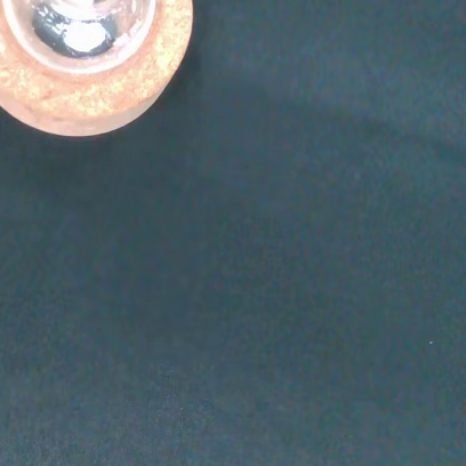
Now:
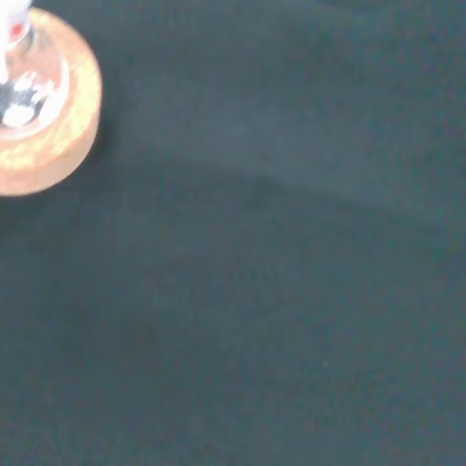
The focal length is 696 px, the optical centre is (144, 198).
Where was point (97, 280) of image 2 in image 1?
[175, 241]
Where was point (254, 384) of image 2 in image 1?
[346, 362]
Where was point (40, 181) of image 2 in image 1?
[113, 123]
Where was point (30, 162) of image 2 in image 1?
[107, 108]
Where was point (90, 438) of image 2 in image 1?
[166, 419]
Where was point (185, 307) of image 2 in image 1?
[274, 275]
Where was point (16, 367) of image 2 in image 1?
[84, 340]
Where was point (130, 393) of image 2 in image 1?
[210, 371]
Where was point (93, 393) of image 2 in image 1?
[169, 371]
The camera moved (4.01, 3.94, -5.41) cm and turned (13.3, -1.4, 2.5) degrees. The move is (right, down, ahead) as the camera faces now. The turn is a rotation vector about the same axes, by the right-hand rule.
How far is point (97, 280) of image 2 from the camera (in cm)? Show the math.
Match in image 1: (175, 241)
Lens distortion: small
With the camera's turn undone = (175, 241) rotated by (-13.3, 1.4, -2.5) degrees = (199, 407)
Parallax in y = 407 - 280 = 127 px
Pixels from centre = 407 - 198 = 209 px
Depth = (focal length × move down - pixels from centre × move ahead) / parallax = (696 × 3.94 - 209 × (-5.41)) / 127 = (2742.24 - (-1130.69)) / 127 = 3872.93 / 127 = 30.5 cm
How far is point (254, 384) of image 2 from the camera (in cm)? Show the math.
Match in image 1: (346, 362)
Lens distortion: small
With the camera's turn undone = (346, 362) rotated by (-13.3, 1.4, -2.5) degrees = (395, 537)
Parallax in y = 537 - 384 = 153 px
Pixels from centre = 537 - 198 = 339 px
Depth = (focal length × move down - pixels from centre × move ahead) / parallax = (696 × 3.94 - 339 × (-5.41)) / 153 = (2742.24 - (-1833.99)) / 153 = 4576.23 / 153 = 29.9 cm
